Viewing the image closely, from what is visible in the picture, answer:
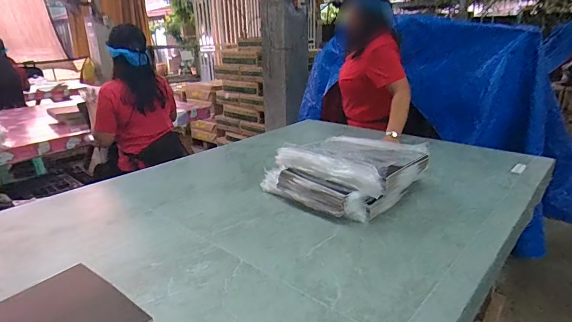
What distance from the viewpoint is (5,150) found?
183.5 cm

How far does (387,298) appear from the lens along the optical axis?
0.711 meters

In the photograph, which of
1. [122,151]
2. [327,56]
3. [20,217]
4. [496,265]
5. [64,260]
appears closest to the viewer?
[64,260]

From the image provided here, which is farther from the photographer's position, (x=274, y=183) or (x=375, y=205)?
(x=274, y=183)

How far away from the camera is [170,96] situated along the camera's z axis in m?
1.970

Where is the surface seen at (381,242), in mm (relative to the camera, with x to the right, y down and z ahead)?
(238, 201, 905)

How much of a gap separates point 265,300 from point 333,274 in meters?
0.159

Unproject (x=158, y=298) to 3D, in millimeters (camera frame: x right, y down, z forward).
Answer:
(-255, 274, 727)

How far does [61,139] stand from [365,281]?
1971mm

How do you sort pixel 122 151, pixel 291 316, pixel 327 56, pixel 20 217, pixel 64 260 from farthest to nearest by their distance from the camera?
pixel 327 56, pixel 122 151, pixel 20 217, pixel 64 260, pixel 291 316

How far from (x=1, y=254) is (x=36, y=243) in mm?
75

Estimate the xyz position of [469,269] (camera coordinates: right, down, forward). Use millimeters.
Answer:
(394, 232, 782)

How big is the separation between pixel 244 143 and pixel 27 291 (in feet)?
3.961

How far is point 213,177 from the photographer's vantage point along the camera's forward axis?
1.417 metres

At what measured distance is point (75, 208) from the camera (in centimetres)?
112.9

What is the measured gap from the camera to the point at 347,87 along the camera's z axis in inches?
78.82

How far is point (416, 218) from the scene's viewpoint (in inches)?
39.64

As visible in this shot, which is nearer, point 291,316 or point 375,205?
point 291,316

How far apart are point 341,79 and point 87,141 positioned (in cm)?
150.2

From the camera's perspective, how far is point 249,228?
3.250 feet

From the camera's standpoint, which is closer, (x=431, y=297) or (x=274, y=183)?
(x=431, y=297)

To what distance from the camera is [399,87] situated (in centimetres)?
166.5

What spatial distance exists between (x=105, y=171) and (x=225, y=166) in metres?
0.948
